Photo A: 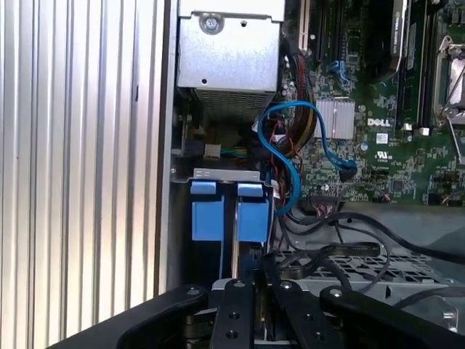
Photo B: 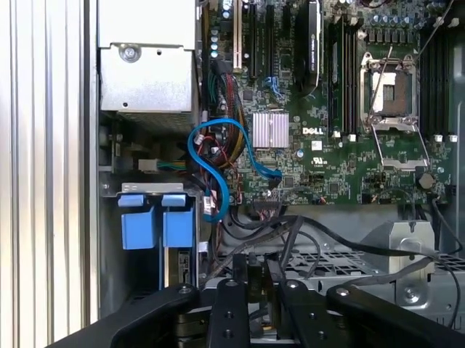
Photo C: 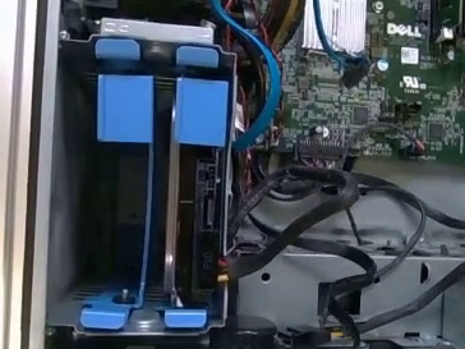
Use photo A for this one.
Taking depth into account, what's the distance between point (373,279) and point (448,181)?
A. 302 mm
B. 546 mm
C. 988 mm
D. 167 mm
D
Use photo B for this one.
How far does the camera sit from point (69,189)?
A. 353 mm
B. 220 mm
A
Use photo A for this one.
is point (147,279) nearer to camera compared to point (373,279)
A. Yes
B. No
B
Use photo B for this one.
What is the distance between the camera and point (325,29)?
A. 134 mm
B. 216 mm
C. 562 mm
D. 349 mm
D
